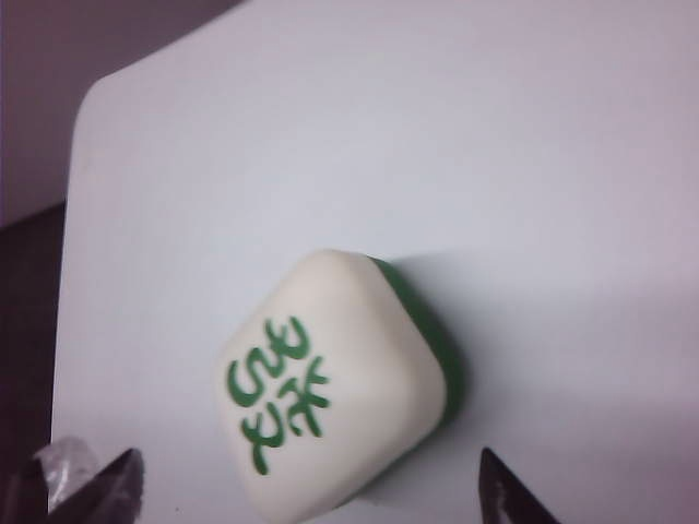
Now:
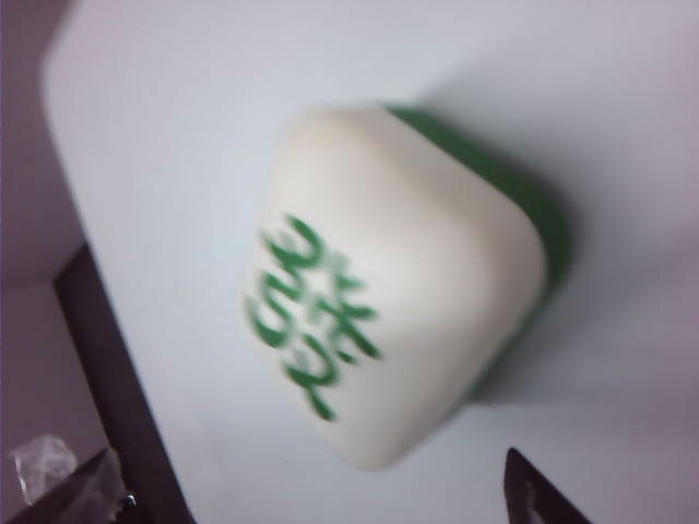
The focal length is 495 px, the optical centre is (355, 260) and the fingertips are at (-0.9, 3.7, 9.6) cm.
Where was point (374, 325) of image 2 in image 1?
[324, 412]
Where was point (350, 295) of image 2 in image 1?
[314, 385]
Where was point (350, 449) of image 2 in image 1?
[267, 503]
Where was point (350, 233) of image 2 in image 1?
[331, 343]
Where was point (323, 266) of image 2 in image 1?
[303, 360]
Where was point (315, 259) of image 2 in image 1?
[299, 352]
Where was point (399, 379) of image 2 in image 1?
[327, 456]
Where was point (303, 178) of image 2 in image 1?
[310, 295]
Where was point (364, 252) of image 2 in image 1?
[336, 360]
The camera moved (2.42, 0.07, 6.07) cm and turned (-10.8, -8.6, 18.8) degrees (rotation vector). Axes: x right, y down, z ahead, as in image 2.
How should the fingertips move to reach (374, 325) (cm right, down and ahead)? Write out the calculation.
Same point in image 1: (324, 412)
Lens distortion: small
Without the rotation = (324, 412) rotated by (10.8, 8.6, -18.8) degrees = (431, 307)
Parallax in x = 431 - 374 = 57 px
Pixels from centre = 431 - 355 = 76 px
Depth = (focal length × move right - pixels from centre × move ahead) / parallax = (495 × 2.42 - 76 × 6.07) / 57 = (1197.9 - 461.32) / 57 = 736.58 / 57 = 12.9 cm
Right of the camera = (x - centre x) × depth / focal length = (374 - 355) × 12.9 / 495 = 0.5 cm
Down from the camera = (y - centre y) × depth / focal length = (325 - 260) × 12.9 / 495 = 1.7 cm
Offset = (right, down, depth) - fingertips = (0.5, 1.7, 12.9) - (-0.9, 3.7, 9.6) = (1.4, -2.0, 3.3) cm
Would closing now pinch that exact spot? no
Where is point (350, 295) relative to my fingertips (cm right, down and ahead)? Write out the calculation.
Same point in image 1: (314, 385)
Lens distortion: small
Without the rotation = (314, 385) rotated by (10.8, 8.6, -18.8) degrees = (414, 285)
Parallax in x = 414 - 350 = 64 px
Pixels from centre = 414 - 355 = 59 px
Depth = (focal length × move right - pixels from centre × move ahead) / parallax = (495 × 2.42 - 59 × 6.07) / 64 = (1197.9 - 358.13) / 64 = 839.77 / 64 = 13.1 cm
Right of the camera = (x - centre x) × depth / focal length = (350 - 355) × 13.1 / 495 = -0.1 cm
Down from the camera = (y - centre y) × depth / focal length = (295 - 260) × 13.1 / 495 = 0.9 cm
Offset = (right, down, depth) - fingertips = (-0.1, 0.9, 13.1) - (-0.9, 3.7, 9.6) = (0.8, -2.8, 3.5) cm
Would closing now pinch that exact spot? no
